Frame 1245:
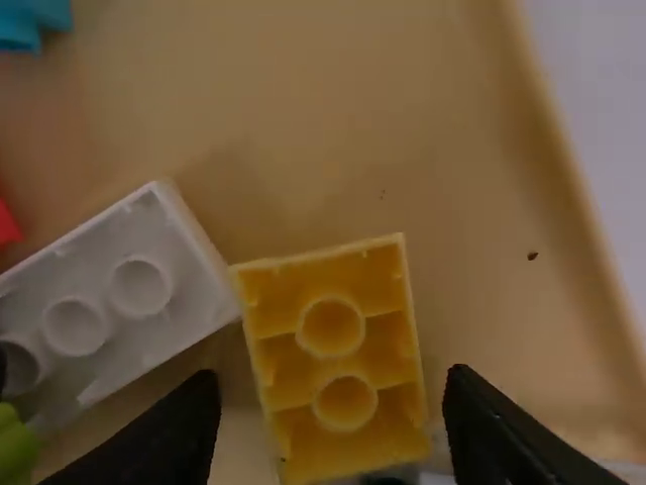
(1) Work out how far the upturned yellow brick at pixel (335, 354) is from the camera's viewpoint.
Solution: 80 millimetres
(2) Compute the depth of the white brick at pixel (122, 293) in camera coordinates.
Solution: 81 millimetres
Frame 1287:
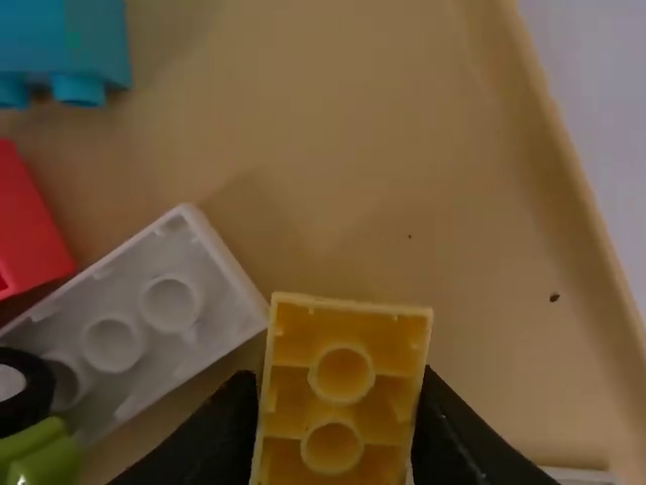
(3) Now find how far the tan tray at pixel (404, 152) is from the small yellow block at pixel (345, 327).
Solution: 45 millimetres
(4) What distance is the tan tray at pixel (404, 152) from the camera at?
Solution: 95 millimetres
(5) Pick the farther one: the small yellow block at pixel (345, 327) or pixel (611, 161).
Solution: pixel (611, 161)
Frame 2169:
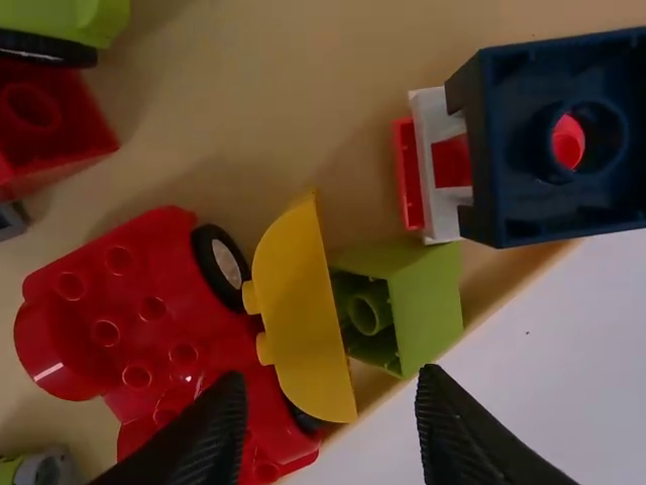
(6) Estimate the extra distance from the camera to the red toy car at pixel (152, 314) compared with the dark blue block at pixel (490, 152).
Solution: 43 millimetres
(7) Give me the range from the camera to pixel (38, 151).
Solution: 102 millimetres
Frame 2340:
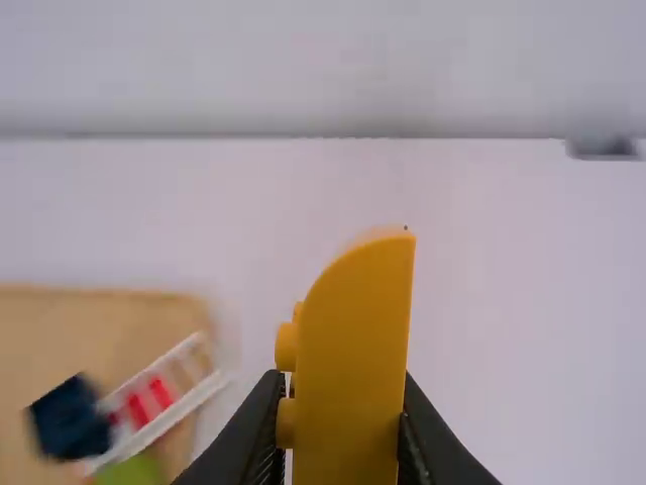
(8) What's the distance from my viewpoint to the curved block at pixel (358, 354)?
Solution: 67 millimetres
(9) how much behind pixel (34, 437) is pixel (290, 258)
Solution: 127 millimetres
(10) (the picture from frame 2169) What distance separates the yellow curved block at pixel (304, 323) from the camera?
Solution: 105 millimetres
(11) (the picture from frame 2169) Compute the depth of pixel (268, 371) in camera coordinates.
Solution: 114 millimetres
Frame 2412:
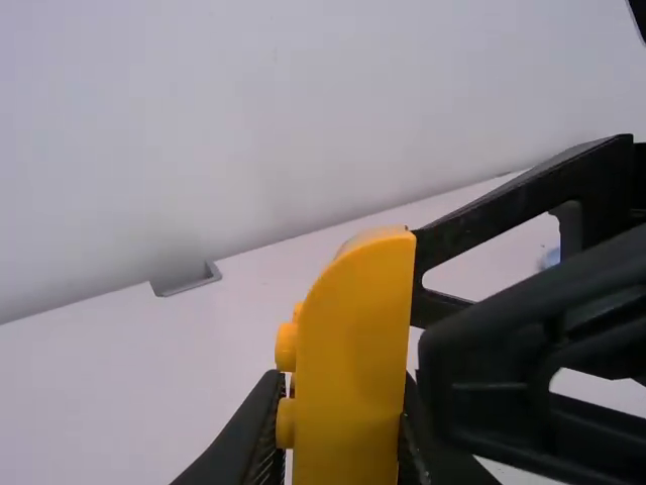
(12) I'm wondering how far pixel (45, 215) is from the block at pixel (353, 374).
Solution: 364 millimetres
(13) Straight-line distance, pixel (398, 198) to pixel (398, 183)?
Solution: 27 millimetres
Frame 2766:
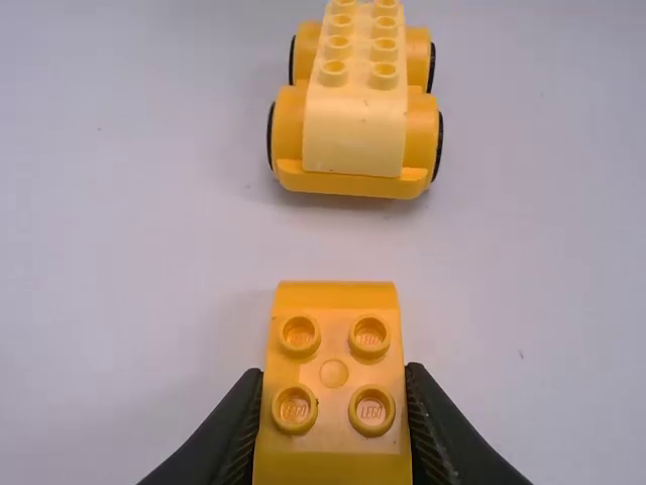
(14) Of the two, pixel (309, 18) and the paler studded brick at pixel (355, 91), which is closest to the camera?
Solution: the paler studded brick at pixel (355, 91)
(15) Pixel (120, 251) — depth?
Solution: 136 millimetres
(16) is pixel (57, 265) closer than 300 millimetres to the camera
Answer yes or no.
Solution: yes
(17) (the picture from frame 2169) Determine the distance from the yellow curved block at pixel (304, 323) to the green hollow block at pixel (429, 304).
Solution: 36 millimetres
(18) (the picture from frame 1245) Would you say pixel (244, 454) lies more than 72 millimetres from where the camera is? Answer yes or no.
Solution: yes
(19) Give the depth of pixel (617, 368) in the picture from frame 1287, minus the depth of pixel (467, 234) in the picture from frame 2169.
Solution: 22 millimetres
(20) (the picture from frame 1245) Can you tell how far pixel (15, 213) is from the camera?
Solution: 87 millimetres
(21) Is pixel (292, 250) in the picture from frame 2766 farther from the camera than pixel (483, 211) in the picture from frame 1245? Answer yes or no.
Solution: yes
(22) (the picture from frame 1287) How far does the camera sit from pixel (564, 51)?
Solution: 97 millimetres
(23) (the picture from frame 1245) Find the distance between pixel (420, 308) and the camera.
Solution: 99 millimetres
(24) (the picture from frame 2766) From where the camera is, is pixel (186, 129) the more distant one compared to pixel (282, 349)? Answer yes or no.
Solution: yes
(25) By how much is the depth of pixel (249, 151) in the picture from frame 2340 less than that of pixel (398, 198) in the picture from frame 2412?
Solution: 173 millimetres
